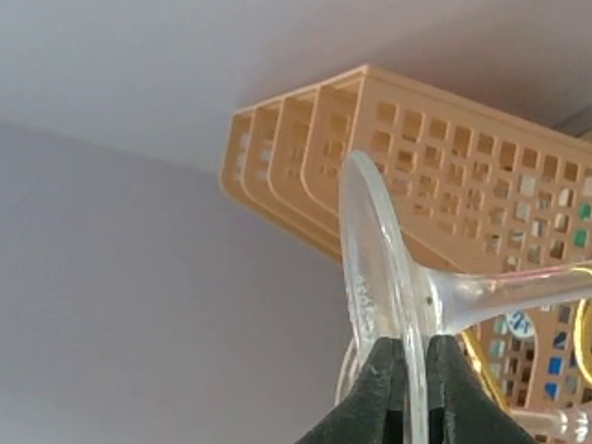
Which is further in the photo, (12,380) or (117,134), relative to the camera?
(117,134)

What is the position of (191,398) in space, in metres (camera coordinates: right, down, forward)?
(-0.118, 0.203, 0.852)

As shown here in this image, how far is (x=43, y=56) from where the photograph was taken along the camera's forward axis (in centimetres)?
71.9

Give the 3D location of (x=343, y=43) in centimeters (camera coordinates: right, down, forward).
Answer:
(4.2, -15.4, 64.3)

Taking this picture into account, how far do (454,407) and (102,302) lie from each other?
0.79m

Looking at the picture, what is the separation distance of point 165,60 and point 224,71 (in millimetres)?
53

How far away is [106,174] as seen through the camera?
882 millimetres

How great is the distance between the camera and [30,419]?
791mm

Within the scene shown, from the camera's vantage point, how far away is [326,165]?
0.56 m

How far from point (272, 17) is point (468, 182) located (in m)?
0.23

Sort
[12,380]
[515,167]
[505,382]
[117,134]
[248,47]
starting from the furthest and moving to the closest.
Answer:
[117,134]
[12,380]
[248,47]
[505,382]
[515,167]

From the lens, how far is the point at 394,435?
92 mm

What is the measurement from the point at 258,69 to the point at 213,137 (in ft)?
0.54

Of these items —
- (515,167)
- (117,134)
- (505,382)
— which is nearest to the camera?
(515,167)

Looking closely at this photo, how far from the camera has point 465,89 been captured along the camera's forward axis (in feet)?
2.27

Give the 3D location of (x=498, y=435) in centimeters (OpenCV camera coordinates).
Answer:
(2.5, 2.7, 8.7)

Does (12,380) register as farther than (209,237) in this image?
No

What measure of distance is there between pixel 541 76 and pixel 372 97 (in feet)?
0.82

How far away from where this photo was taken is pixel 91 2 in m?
0.63

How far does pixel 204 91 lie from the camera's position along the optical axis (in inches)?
29.42

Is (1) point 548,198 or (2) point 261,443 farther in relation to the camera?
(2) point 261,443

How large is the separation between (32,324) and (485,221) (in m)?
0.52

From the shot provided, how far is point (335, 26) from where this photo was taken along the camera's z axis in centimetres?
62.4
